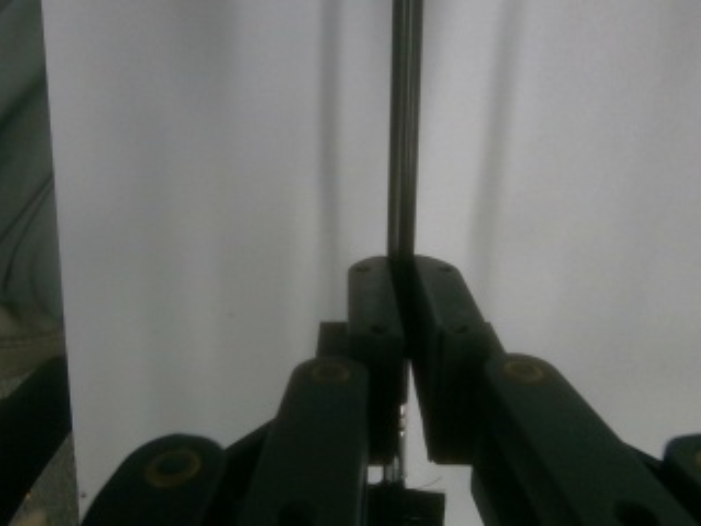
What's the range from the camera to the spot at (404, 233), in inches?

Maybe 3.7in.

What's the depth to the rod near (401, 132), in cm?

It's roughly 9.2cm from the lens.

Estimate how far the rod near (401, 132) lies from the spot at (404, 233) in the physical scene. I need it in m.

Approximately 0.020m.

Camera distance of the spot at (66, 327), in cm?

Its depth is about 17.6cm.

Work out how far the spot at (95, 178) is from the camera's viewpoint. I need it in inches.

The camera is 6.3in from the spot at (95, 178).

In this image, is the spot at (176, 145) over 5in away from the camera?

yes

